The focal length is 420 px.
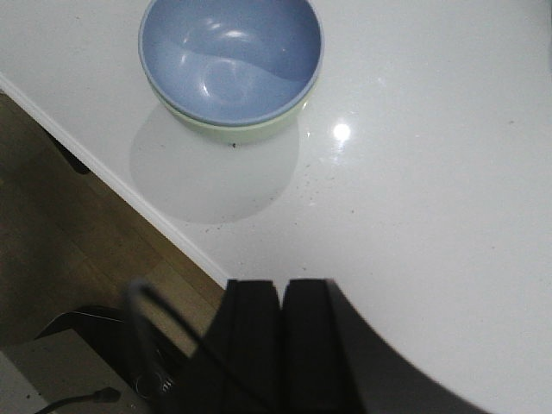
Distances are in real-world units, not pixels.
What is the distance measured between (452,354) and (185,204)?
0.734ft

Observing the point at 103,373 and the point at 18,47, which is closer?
the point at 18,47

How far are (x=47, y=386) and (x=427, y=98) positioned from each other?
0.67 metres

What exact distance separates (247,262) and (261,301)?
0.725ft

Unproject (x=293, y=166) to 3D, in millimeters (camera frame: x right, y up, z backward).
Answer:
(17, 25, -352)

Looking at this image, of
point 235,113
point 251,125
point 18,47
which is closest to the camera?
point 251,125

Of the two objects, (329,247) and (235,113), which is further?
(235,113)

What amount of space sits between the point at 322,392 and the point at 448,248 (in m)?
0.28

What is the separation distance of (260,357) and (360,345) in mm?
20

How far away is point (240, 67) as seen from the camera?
0.37 metres

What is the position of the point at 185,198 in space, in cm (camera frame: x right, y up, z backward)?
(-7.0, -0.1, -33.9)

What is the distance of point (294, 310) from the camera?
0.10m

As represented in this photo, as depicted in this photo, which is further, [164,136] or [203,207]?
[164,136]

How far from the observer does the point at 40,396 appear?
0.62 meters

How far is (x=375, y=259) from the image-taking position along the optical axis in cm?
32.4

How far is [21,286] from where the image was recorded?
0.99 meters

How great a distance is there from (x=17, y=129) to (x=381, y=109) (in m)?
1.10

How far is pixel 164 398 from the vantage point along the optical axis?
72 millimetres

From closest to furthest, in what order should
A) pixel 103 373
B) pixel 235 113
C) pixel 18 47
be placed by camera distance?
1. pixel 235 113
2. pixel 18 47
3. pixel 103 373

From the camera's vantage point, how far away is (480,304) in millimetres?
312

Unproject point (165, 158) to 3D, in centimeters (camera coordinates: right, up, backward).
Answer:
(-9.0, 3.2, -35.3)

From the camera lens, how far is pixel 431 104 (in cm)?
38.0

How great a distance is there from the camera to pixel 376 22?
1.362 ft
